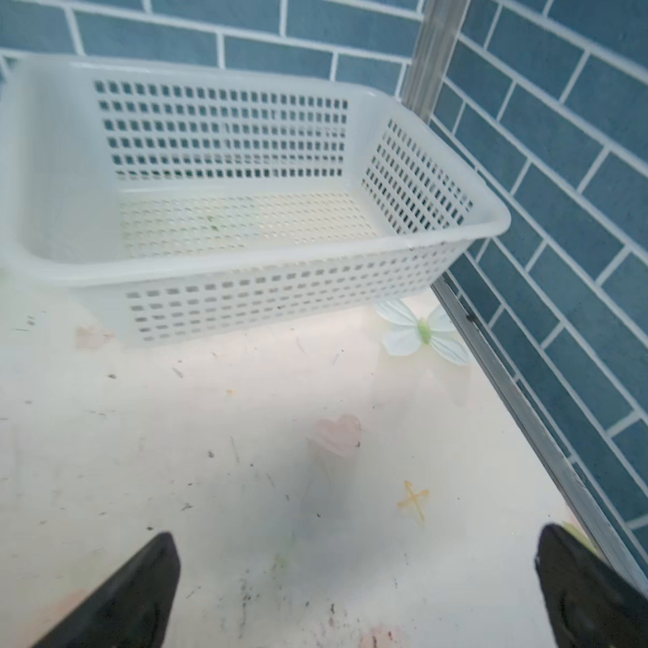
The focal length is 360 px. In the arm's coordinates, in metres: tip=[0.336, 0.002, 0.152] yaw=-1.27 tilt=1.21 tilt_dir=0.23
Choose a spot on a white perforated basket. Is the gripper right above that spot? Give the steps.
White perforated basket: pixel (220, 201)
Going straight down, the gripper lands at: (296, 617)
Gap right in the image ~ -0.115 m
Gap up in the image ~ 0.339 m
Image right, in the arm's axes = (cos(yaw), sin(yaw)) = (cos(-1.27), sin(-1.27)) = (0.296, -0.955)
Image up, in the arm's axes = (-sin(yaw), cos(yaw)) = (0.955, 0.296)
Move = gap right * image right + gap up * image up = -0.115 * (0.296, -0.955) + 0.339 * (0.955, 0.296) = (0.290, 0.210) m
New position = tip + move = (0.336, 0.002) + (0.290, 0.210) = (0.626, 0.212) m
Distance to move = sqrt(0.290**2 + 0.210**2) = 0.358 m
Lined up (within 0.02 m)? 0.358 >= 0.02, so no
